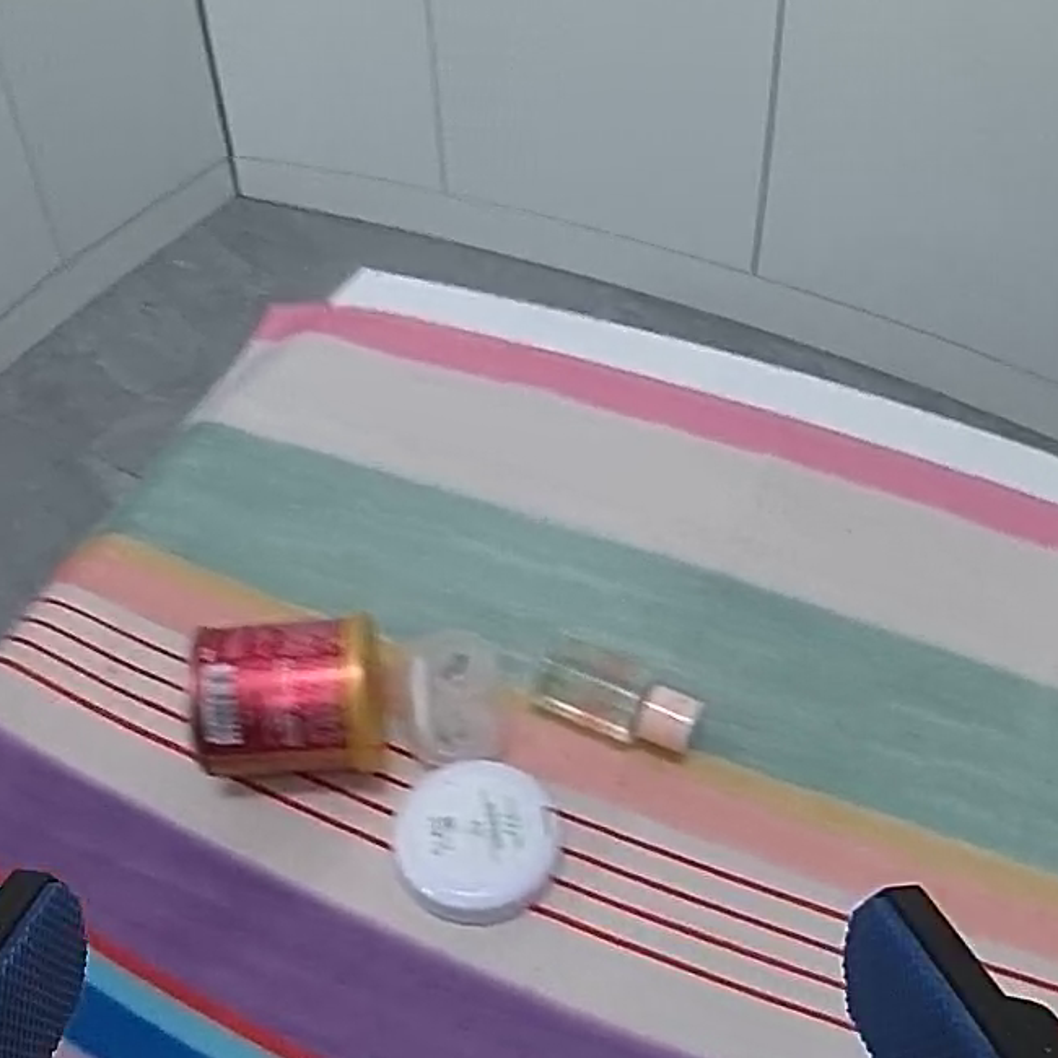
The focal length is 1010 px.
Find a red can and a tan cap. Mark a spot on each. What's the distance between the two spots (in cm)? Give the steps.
Red can: at (293, 695), depth ~ 33.7 cm
Tan cap: at (664, 718), depth ~ 36.4 cm
Offset across the image ~ 13.2 cm
Depth offset = 36.4 - 33.7 = 2.7 cm
Total distance = sqrt(offset across the image**2 + depth offset**2) = sqrt(13.2**2 + 2.7**2) = 13.5 cm
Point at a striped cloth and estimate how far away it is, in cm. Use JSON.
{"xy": [619, 1050], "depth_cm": 30.8}
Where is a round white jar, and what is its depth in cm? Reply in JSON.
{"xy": [480, 842], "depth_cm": 34.0}
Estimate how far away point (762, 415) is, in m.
0.490
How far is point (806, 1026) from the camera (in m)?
0.307
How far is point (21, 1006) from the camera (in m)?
0.089
